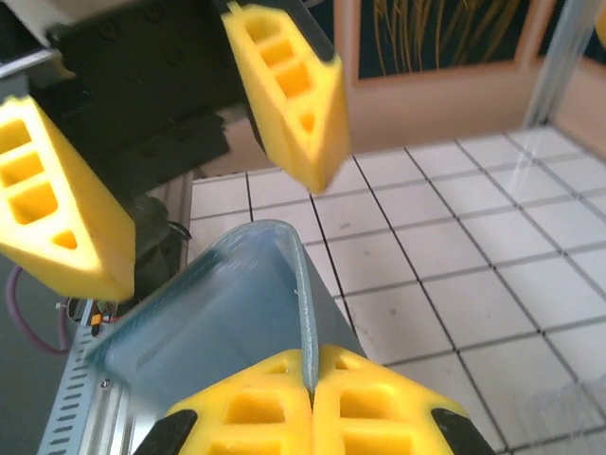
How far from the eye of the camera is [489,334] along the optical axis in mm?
414

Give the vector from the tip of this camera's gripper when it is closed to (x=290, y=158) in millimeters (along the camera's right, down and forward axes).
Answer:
(-6, -58, 26)

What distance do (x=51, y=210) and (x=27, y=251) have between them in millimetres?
16

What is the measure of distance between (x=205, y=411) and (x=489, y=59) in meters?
0.817

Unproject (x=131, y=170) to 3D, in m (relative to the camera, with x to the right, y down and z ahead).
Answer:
(-0.073, -0.026, 0.158)

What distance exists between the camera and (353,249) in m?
0.524

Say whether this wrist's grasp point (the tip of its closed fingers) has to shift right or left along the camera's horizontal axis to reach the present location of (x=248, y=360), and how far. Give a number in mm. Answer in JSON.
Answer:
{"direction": "left", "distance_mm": 21}

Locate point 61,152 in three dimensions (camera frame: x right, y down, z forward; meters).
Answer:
(-0.069, -0.023, 0.105)

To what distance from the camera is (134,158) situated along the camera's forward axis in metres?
0.156

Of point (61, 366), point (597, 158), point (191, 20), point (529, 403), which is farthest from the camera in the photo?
point (597, 158)

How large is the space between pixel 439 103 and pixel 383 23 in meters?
0.199

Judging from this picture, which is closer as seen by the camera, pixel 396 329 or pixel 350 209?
pixel 396 329

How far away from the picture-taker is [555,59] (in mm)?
708

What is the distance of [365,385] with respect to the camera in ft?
0.231

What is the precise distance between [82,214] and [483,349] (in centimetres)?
41.7

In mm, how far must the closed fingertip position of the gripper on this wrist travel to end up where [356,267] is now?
411

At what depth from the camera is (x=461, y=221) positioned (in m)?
0.551

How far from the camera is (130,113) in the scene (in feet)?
0.473

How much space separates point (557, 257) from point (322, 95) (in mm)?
509

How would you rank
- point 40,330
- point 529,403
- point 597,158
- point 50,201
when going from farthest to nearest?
point 597,158, point 40,330, point 529,403, point 50,201

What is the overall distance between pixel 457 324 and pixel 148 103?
39.9 cm

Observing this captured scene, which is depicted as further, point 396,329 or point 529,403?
point 396,329

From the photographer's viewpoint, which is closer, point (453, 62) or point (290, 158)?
point (290, 158)

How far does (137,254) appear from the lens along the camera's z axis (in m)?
0.405

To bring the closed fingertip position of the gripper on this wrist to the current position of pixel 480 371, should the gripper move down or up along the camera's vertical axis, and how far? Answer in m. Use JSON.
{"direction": "down", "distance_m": 0.110}

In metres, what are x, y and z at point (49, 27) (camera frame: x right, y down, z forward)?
(-0.081, -0.065, 0.118)

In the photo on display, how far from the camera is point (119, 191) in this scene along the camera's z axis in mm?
153
